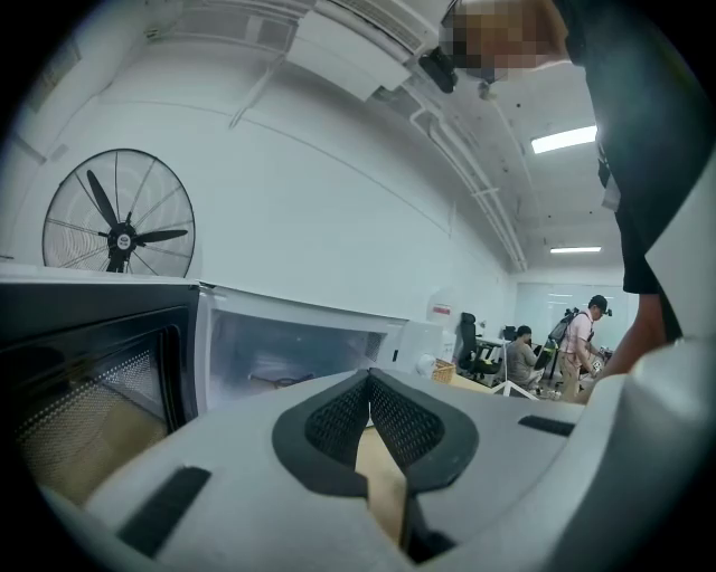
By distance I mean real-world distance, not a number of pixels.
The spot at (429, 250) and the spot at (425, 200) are 0.63 meters apart.
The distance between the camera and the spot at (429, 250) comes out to 1.89 meters.
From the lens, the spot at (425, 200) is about 1.86 meters away.
